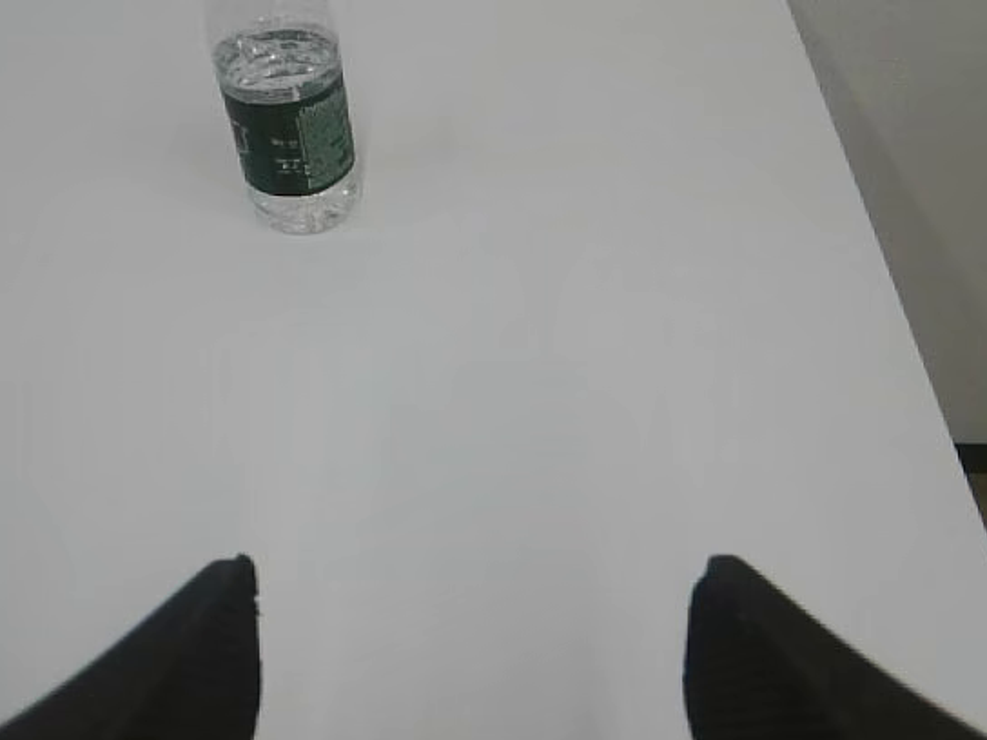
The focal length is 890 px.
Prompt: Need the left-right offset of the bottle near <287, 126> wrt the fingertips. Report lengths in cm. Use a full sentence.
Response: The TCP must translate sideways to align with the bottle near <287, 126>, by 7.7 cm to the left.

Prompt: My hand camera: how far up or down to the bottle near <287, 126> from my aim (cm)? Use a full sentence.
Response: In the wrist view, the vertical jog that puts the tool tip in line with the bottle near <287, 126> is 1.8 cm up.

